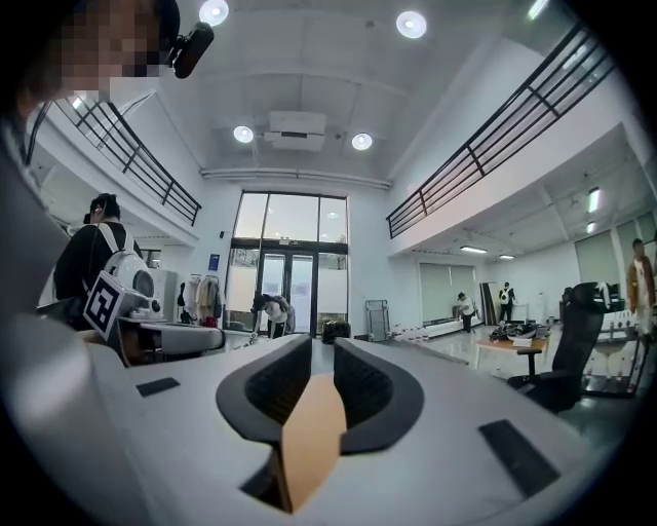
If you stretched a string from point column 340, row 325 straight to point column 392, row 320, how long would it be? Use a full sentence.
In the real scene, point column 340, row 325 and point column 392, row 320 are separated by 4.8 ft, point to point.

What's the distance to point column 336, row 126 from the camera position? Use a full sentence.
Point column 336, row 126 lies at roughly 11.2 ft from the camera.

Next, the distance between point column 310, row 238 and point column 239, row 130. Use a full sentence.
The segment joining point column 310, row 238 and point column 239, row 130 has a length of 10.6 ft.

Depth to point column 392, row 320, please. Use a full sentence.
By my estimate, point column 392, row 320 is 12.5 ft from the camera.

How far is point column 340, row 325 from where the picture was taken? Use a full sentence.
Point column 340, row 325 has a depth from the camera of 11.5 ft.

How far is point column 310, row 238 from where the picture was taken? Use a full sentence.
From where the picture was taken, point column 310, row 238 is about 13.9 ft away.

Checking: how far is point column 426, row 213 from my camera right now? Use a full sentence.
The distance between the camera and point column 426, row 213 comes out to 9.4 ft.

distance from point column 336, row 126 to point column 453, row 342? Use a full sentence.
The vector from point column 336, row 126 to point column 453, row 342 has a length of 21.6 ft.

